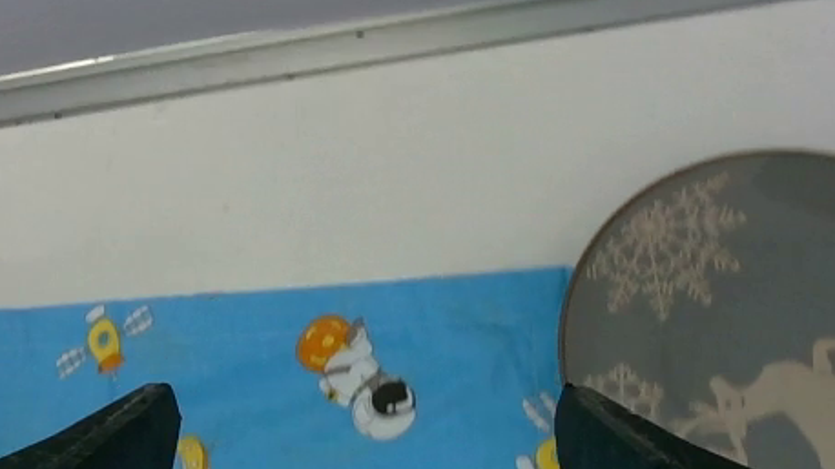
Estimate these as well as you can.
Mirror this picture across its vertical midline: is the grey reindeer plate near (759, 305) now right or left of centre?
Answer: Left
In a per-half count of items, which half's total, right or left, does the grey reindeer plate near (759, 305) add to?
Answer: Right
